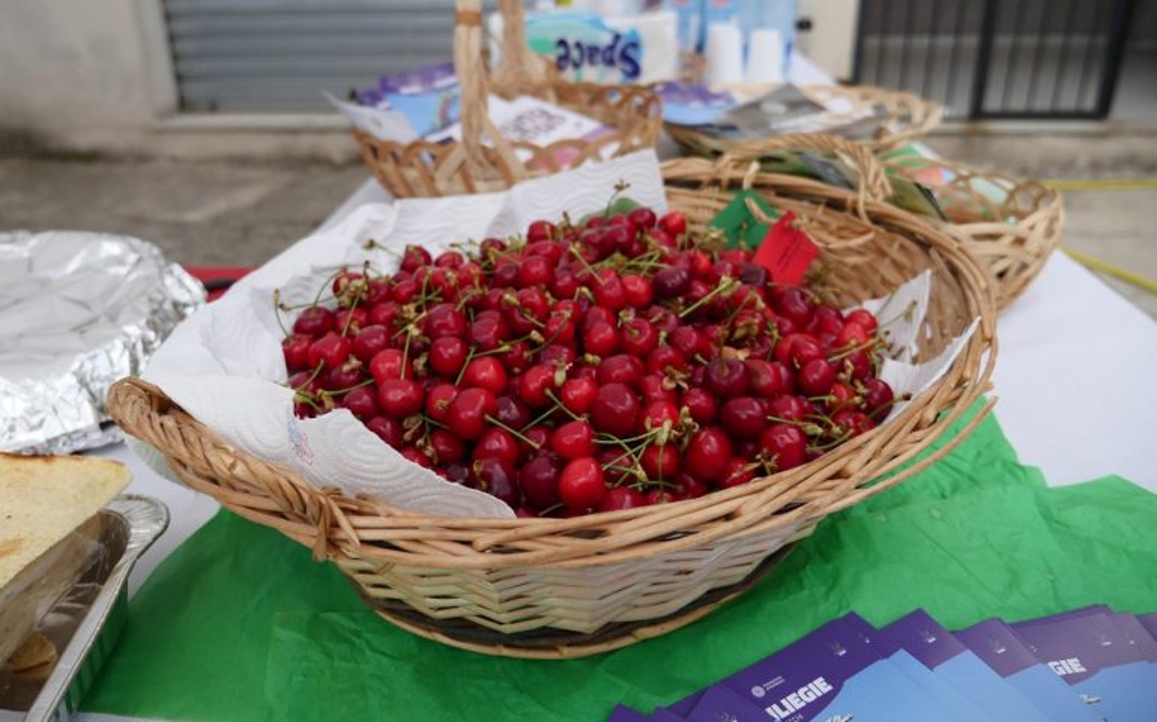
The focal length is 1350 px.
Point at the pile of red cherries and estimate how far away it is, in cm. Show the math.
Position in the image: (591, 366)
Edge pixels: (284, 352), (888, 388)
Size in pixels = √((888 − 284)² + (388 − 352)²) = 605 px
Actual size ≈ 34.5 cm
Distance = focal length × actual size / size in pixels = 1350 × 34.5 / 605 = 77.0 cm
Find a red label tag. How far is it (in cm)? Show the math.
Position in the image: (786, 251)
Edge pixels: (786, 212), (786, 285)
Size in pixels = 285 − 212 = 73 px
Actual size ≈ 4.9 cm
Distance = focal length × actual size / size in pixels = 1350 × 4.9 / 73 = 90.6 cm
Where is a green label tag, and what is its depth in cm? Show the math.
Position in the image: (744, 220)
Edge pixels: (723, 233), (768, 205)
Size in pixels = √((768 − 723)² + (233 − 205)²) = 53 px
Actual size ≈ 3.8 cm
Distance = focal length × actual size / size in pixels = 1350 × 3.8 / 53 = 96.8 cm
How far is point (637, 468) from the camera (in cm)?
67.6
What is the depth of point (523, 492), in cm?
70.1
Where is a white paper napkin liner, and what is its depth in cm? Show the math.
Position in the image: (253, 358)
Edge pixels: (217, 430), (649, 151)
Size in pixels = √((649 − 217)² + (430 − 151)²) = 514 px
Actual size ≈ 30.8 cm
Distance = focal length × actual size / size in pixels = 1350 × 30.8 / 514 = 80.9 cm
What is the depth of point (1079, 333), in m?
0.995
